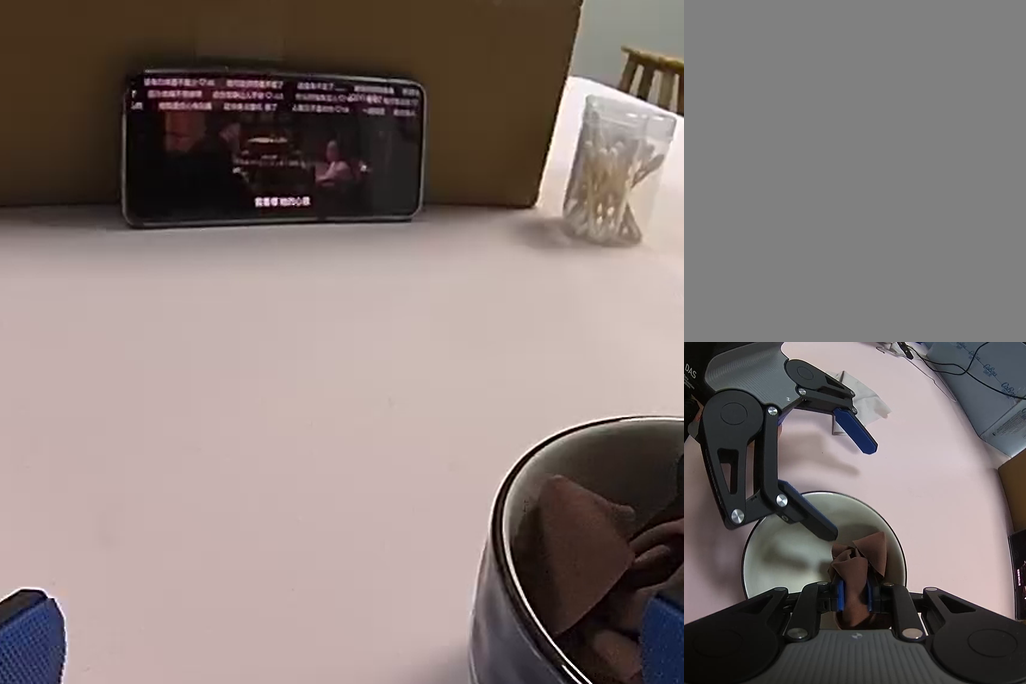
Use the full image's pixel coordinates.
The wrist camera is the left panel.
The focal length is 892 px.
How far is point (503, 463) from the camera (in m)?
0.279
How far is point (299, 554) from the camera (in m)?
0.225
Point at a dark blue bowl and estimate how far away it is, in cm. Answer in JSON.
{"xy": [513, 630], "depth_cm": 13.9}
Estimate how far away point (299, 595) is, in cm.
21.2
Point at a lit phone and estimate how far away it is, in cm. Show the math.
Position in the image: (272, 148)
Edges: (274, 68), (274, 223)
Apparent span = 223 - 68 = 155 px
True span ≈ 7.8 cm
Depth = focal length × true span / apparent span = 892 × 7.8 / 155 = 44.9 cm
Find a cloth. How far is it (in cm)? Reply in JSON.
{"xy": [591, 548], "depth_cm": 17.4}
